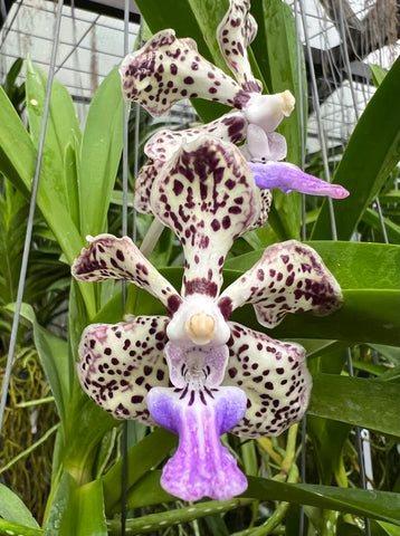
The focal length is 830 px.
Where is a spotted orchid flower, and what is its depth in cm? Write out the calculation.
Pixel: (197, 323)
Opposite edges: (197, 497), (210, 139)
Apparent size = √((210 − 197)² + (497 − 139)²) = 358 px
Real size ≈ 6.2 cm
Distance from the camera = focal length × real size / apparent size = 830 × 6.2 / 358 = 14.4 cm
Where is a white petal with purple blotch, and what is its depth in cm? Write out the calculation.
Pixel: (206, 207)
Opposite edges: (202, 293), (208, 135)
Apparent size = √((208 − 202)² + (293 − 135)²) = 158 px
Real size ≈ 2.7 cm
Distance from the camera = focal length × real size / apparent size = 830 × 2.7 / 158 = 14.2 cm
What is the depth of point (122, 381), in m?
0.147
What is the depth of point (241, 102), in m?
0.162
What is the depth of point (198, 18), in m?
0.171
